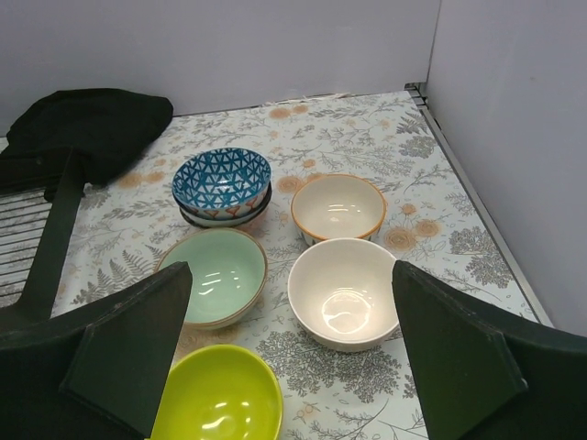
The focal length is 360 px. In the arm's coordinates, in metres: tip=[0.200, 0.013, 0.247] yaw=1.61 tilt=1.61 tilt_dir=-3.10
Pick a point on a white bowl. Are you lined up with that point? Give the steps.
White bowl: pixel (344, 292)
Spot straight below the gripper: (317, 422)
Error right in the image ≈ 0.035 m
Error up in the image ≈ 0.129 m
Image right, in the arm's axes = (cos(yaw), sin(yaw)) = (cos(1.61), sin(1.61)) = (-0.039, 0.999)
Image up, in the arm's axes = (-sin(yaw), cos(yaw)) = (-0.999, -0.039)
Move = error right × image right + error up × image up = 0.035 × (-0.039, 0.999) + 0.129 × (-0.999, -0.039) = (-0.130, 0.030) m
New position = tip + move = (0.200, 0.013) + (-0.130, 0.030) = (0.070, 0.043) m
Length of the move = √((-0.130)² + 0.030²) = 0.133 m
Lined up (within 0.02 m)? 0.133 ≥ 0.02, so no
